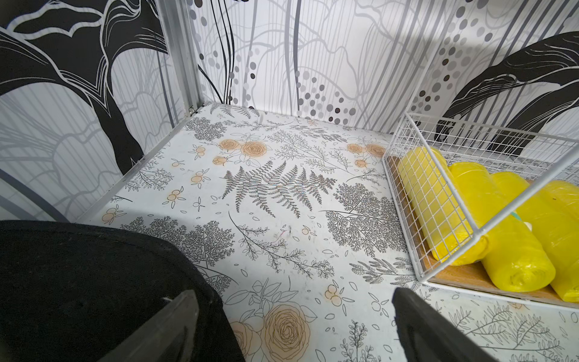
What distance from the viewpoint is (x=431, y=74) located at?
0.373m

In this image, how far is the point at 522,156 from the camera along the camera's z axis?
42.1 cm

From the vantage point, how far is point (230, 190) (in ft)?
0.857

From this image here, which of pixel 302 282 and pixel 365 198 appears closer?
pixel 302 282

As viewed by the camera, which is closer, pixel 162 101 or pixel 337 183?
pixel 337 183

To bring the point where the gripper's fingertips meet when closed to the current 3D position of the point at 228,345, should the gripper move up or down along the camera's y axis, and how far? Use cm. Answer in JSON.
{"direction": "down", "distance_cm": 5.9}

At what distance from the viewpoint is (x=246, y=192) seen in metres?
0.261

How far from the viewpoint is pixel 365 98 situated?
410 millimetres

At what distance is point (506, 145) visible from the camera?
0.426 m

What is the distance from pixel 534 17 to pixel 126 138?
64.1 cm

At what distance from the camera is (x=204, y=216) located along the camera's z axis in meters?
0.229

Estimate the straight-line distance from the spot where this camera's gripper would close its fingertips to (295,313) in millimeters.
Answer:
97

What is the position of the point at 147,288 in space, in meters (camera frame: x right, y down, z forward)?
(-0.081, 0.055, 0.113)

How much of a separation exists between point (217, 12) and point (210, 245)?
1.217 ft

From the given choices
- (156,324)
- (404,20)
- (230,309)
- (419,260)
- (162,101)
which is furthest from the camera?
(162,101)

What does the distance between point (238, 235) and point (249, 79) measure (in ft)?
1.044

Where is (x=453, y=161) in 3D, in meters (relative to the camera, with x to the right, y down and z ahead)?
(0.294, -0.036, 0.375)

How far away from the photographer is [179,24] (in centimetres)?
35.7

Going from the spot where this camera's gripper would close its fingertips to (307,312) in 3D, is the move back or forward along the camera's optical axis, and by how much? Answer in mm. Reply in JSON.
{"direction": "forward", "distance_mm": 81}

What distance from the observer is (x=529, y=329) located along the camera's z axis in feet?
0.622

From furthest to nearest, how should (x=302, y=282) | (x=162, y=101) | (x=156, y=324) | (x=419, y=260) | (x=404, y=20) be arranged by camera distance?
(x=162, y=101) → (x=404, y=20) → (x=419, y=260) → (x=302, y=282) → (x=156, y=324)

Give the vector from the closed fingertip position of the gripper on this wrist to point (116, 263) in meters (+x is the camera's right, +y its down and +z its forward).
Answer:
(-0.097, -0.009, 0.017)

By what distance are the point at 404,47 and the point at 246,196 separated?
35.7cm

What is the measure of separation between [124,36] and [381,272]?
1.418ft

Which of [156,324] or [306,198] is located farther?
[306,198]

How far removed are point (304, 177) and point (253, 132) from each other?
0.132 metres

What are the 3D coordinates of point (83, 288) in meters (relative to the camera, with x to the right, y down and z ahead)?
(-0.101, 0.048, 0.098)
